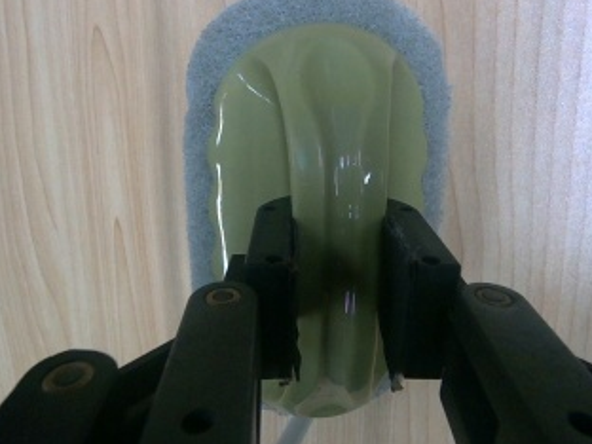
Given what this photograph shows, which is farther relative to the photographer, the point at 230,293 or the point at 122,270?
the point at 122,270

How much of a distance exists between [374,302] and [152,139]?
14.9cm

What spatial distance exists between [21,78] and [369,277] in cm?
22.9

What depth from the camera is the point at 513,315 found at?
6.7cm

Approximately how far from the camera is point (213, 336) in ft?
0.208

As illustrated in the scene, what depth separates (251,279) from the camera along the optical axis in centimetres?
7.7

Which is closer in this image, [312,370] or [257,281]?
[257,281]

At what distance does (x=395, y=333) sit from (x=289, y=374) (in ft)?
0.076

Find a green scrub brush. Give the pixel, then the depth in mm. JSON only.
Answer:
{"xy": [321, 164], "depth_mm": 95}

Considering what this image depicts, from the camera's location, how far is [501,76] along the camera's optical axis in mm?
148

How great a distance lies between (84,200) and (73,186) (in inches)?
0.40

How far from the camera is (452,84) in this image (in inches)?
6.06

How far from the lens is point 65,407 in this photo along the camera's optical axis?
53 mm

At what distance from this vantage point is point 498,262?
16.1cm

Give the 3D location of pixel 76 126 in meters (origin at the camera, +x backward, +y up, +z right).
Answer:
(-0.216, 0.051, -0.116)

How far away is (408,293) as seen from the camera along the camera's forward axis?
7.7cm

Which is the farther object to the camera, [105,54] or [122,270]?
[122,270]

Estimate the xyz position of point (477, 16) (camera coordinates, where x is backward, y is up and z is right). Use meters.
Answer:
(-0.147, 0.074, 0.065)
